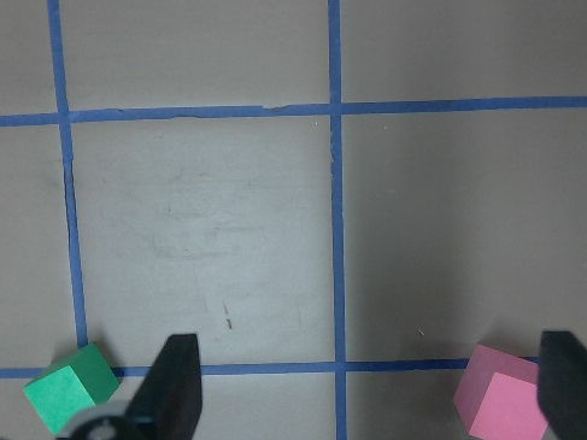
[INFO] depth reading for the spot at pixel <160, 157>: 50.5 centimeters
[INFO] camera depth of the spot at pixel <246, 241>: 51.3 centimeters
[INFO] the spot at pixel <318, 276>–the spot at pixel <523, 58> distance: 26.2 centimeters
[INFO] the spot at pixel <160, 157>–the spot at pixel <474, 314> distance: 31.6 centimeters
[INFO] measured depth of the spot at pixel <189, 171>: 50.5 centimeters
[INFO] camera distance difference the spot at pixel <119, 365> vs the spot at pixel <523, 58>: 7.2 centimeters
[INFO] range to the spot at pixel <474, 314>: 51.1 centimeters
[INFO] distance between the spot at pixel <246, 241> and the spot at pixel <189, 171>: 8.0 centimeters
